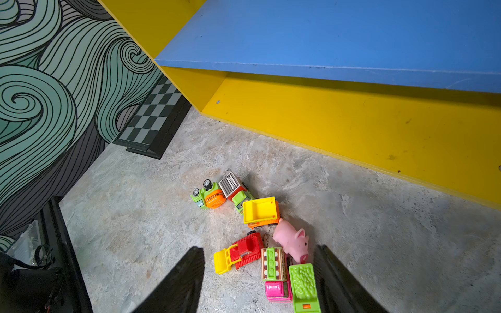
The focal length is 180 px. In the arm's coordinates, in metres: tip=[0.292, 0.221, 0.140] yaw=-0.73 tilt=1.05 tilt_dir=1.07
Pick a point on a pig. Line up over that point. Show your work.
Pig: at (293, 240)
Spot straight below the gripper: (296, 261)
Gap right in the image ≈ -0.001 m
Gap up in the image ≈ 0.019 m
Image right, in the arm's axes = (cos(yaw), sin(yaw)) = (cos(-0.73), sin(-0.73)) = (0.745, -0.667)
Image up, in the arm's axes = (-sin(yaw), cos(yaw)) = (0.667, 0.745)
Move = gap right * image right + gap up * image up = -0.001 * (0.745, -0.667) + 0.019 * (0.667, 0.745) = (0.012, 0.015) m
Target = tip + move = (0.292, 0.221) + (0.012, 0.015) = (0.304, 0.236) m
Length of the move = sqrt(0.012^2 + 0.015^2) = 0.019 m
Already lined up (within 0.02 m)? 0.019 < 0.02, so yes
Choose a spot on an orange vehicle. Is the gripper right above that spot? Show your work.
Orange vehicle: at (261, 213)
Spot straight below the gripper: (296, 261)
Gap right in the image ≈ -0.038 m
Gap up in the image ≈ 0.050 m
Image right, in the arm's axes = (cos(yaw), sin(yaw)) = (cos(-0.73), sin(-0.73)) = (0.745, -0.667)
Image up, in the arm's axes = (-sin(yaw), cos(yaw)) = (0.667, 0.745)
Move = gap right * image right + gap up * image up = -0.038 * (0.745, -0.667) + 0.050 * (0.667, 0.745) = (0.005, 0.063) m
Target = tip + move = (0.292, 0.221) + (0.005, 0.063) = (0.297, 0.284) m
Length of the move = sqrt(0.005^2 + 0.063^2) = 0.063 m
Lined up (within 0.02 m)? 0.063 >= 0.02, so no
